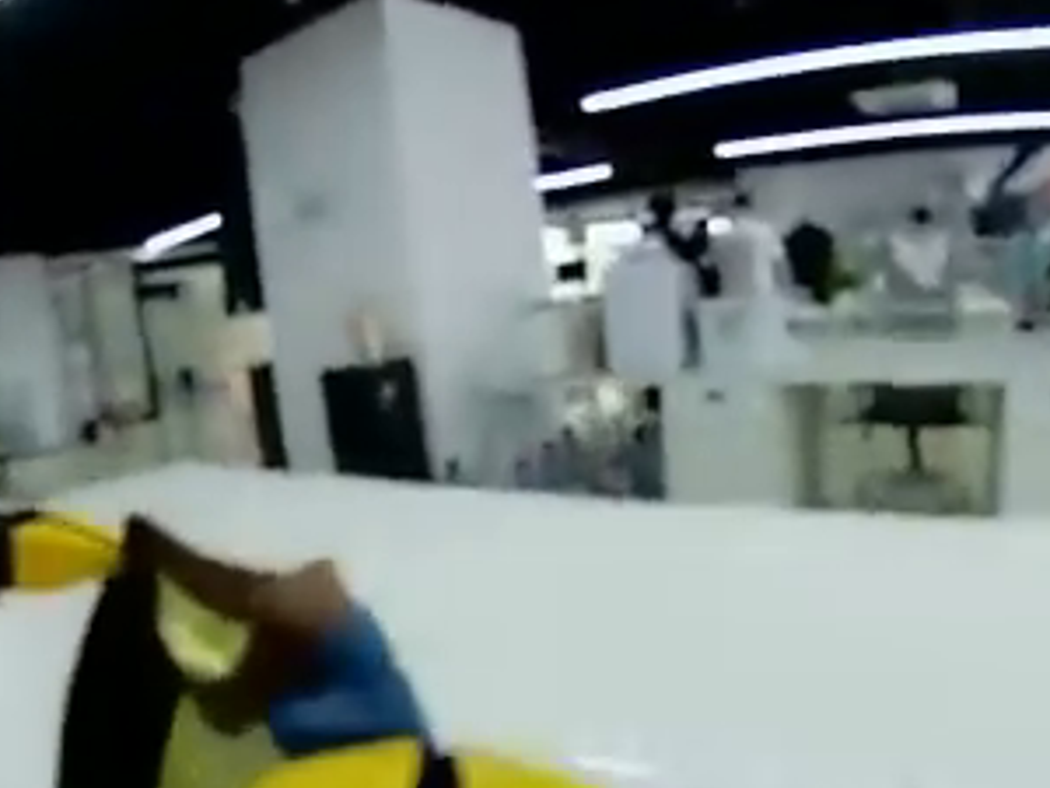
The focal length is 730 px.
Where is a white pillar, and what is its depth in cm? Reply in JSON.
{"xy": [390, 232], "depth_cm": 299.3}
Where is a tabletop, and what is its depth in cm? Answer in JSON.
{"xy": [950, 614], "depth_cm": 58.2}
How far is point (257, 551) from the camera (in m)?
1.137
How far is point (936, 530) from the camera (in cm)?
78.4
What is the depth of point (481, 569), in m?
0.956
